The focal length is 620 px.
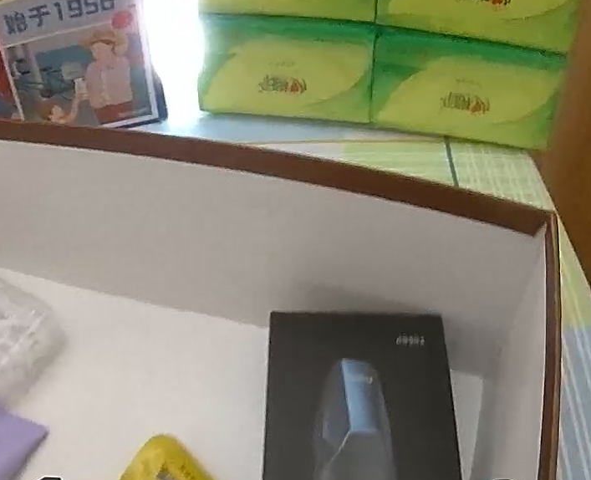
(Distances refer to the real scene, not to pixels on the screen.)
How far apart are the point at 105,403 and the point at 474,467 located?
0.607 feet

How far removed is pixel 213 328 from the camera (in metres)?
0.333

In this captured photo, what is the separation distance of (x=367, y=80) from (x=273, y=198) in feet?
0.670

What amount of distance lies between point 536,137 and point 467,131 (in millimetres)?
51

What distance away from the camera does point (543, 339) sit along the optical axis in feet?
0.666

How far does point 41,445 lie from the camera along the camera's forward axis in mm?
283

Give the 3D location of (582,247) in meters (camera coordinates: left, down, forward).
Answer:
(-0.357, 0.000, 0.724)

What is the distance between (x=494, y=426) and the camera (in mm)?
251

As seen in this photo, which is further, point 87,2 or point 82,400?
point 87,2

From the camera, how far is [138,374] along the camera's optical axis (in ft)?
1.027

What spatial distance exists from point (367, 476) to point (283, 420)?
42mm

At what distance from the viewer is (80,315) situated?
0.340m

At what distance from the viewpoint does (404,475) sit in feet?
0.749

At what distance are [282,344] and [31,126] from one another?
15.8cm

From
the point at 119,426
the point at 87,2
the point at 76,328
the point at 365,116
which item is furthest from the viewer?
the point at 365,116

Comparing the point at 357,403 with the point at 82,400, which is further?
the point at 82,400

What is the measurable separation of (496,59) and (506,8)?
39 mm

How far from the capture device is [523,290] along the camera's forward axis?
25.6 centimetres

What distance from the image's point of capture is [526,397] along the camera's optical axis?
0.206m

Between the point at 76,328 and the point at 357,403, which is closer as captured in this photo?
the point at 357,403

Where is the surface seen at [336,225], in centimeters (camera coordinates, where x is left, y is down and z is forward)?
(-1.7, -0.6, 26.5)

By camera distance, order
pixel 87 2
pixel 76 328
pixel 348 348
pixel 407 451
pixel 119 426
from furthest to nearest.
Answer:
pixel 87 2 > pixel 76 328 > pixel 119 426 > pixel 348 348 > pixel 407 451

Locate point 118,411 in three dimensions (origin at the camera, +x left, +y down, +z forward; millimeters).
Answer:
(90, 85, 298)
